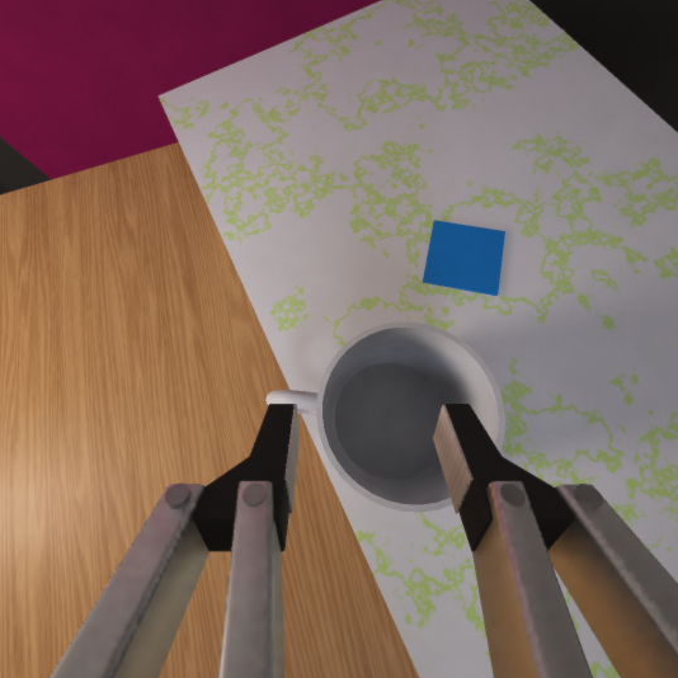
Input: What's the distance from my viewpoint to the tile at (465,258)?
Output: 28.1 centimetres from the camera.
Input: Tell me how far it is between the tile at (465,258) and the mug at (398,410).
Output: I get 14.2 centimetres.
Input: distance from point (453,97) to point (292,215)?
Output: They're about 21.1 centimetres apart.
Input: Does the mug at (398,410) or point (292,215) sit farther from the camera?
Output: point (292,215)
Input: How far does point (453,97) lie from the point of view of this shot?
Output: 33.6 centimetres, roughly.
